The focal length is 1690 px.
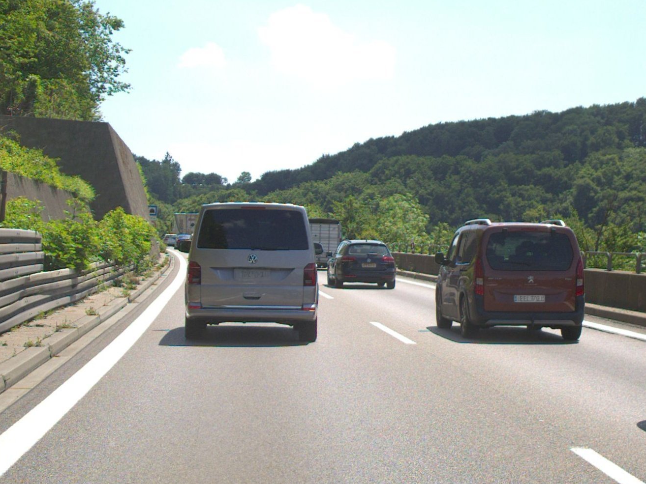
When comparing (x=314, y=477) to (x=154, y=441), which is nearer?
(x=314, y=477)

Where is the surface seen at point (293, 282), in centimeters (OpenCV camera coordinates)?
(-38, 53, 2252)

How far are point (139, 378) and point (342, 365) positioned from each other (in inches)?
114

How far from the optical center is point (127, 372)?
59.1ft

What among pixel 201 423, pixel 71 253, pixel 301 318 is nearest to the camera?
pixel 201 423

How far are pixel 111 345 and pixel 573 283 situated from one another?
692 centimetres

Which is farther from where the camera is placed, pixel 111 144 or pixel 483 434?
pixel 111 144

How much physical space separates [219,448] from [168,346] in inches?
410

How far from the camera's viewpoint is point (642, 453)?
39.2 feet

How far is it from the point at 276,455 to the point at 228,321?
1124cm

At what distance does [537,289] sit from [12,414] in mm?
12112

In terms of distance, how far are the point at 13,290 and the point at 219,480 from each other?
35.5ft

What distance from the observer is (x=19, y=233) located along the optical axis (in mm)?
21153

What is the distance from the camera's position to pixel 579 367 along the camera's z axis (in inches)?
787

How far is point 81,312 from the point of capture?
27.8m

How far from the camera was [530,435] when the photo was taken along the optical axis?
510 inches

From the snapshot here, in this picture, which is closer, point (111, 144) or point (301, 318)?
point (301, 318)

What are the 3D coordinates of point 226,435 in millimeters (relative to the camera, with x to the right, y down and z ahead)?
(-728, 1445, 12660)

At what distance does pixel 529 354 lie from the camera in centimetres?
2201

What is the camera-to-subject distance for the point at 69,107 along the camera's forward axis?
76824 mm

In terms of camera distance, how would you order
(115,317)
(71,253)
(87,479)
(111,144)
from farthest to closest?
(111,144) > (71,253) > (115,317) > (87,479)

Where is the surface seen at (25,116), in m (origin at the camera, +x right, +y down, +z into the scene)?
(-11.67, -4.88, 65.96)

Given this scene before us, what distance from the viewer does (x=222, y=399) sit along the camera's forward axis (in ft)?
50.3
